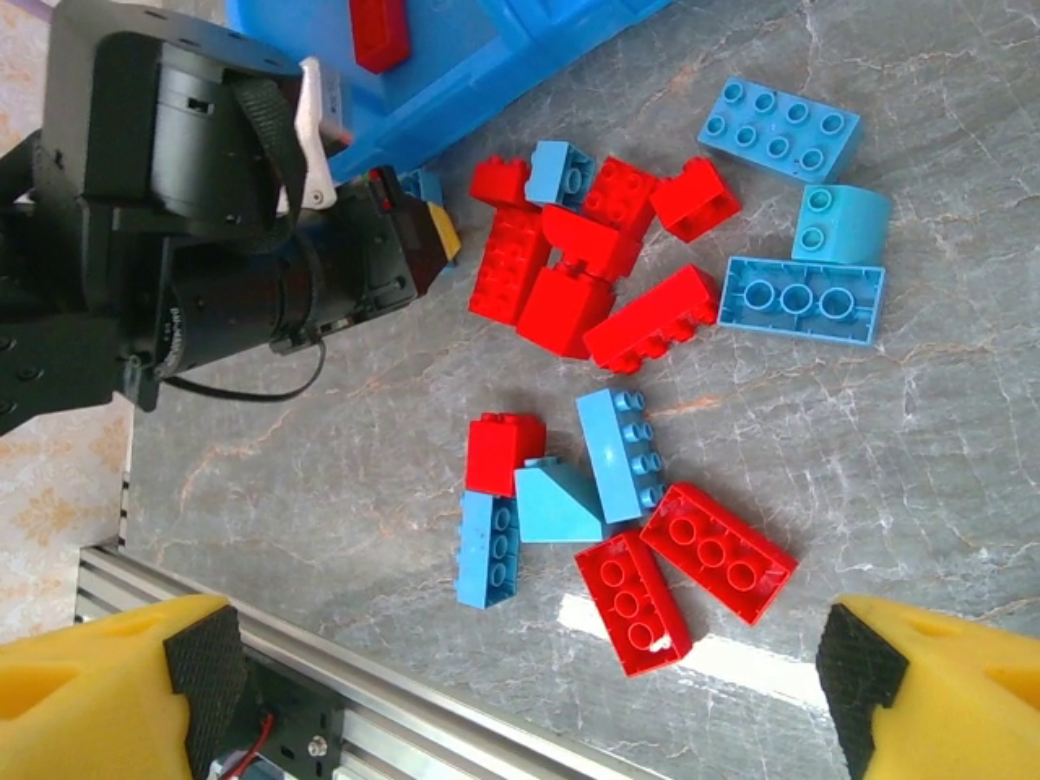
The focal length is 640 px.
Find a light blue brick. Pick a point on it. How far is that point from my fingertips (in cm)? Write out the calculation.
Where the fingertips would meet: pixel (529, 623), depth ≈ 9.3 cm
Light blue brick: pixel (619, 437), depth ≈ 30.6 cm
Forward = object depth − fingertip depth = 30.6 − 9.3 = 21.3 cm
Right of the fingertips ≈ 4.4 cm
Down from the fingertips ≈ -1.0 cm
Straight-line distance = √(forward² + right² + down²) = √(21.3² + 4.4² + (-1.0)²) = 21.8 cm
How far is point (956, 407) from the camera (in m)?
0.259
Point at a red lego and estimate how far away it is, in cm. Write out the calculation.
Location: (691, 528)
Edges: (658, 505), (776, 595)
Apparent size = √((776 − 658)² + (595 − 505)²) = 148 px
Real size ≈ 6.4 cm
Depth = focal length × real size / apparent size = 640 × 6.4 / 148 = 27.7 cm
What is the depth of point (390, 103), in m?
0.436
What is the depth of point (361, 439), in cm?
44.6
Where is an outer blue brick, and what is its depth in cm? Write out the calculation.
Location: (800, 138)
Edges: (712, 110), (850, 156)
Apparent size = √((850 − 712)² + (156 − 110)²) = 145 px
Real size ≈ 6.6 cm
Depth = focal length × real size / apparent size = 640 × 6.6 / 145 = 29.1 cm
